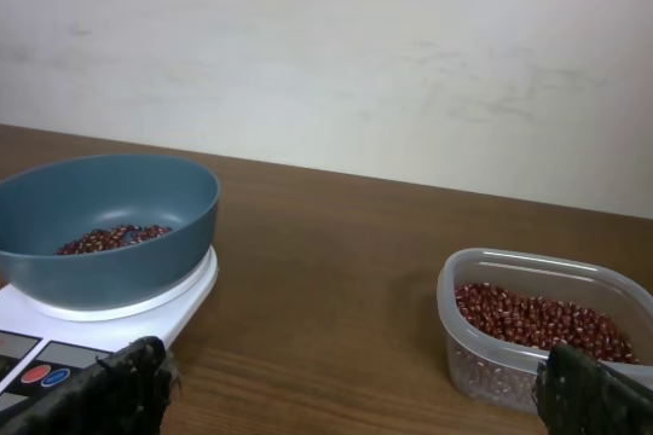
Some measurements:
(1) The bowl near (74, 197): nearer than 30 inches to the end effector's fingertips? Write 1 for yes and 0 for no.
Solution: 1
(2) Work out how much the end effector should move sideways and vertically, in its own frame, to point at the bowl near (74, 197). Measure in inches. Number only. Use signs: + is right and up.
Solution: -10.2, -2.3
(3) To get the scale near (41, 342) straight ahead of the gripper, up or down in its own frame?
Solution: down
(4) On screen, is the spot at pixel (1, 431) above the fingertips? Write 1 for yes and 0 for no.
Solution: 0
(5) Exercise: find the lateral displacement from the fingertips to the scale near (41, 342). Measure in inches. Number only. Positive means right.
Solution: -8.9
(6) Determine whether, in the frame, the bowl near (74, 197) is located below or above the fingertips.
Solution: above
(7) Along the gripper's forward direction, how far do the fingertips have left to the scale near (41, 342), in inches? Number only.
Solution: 5.5
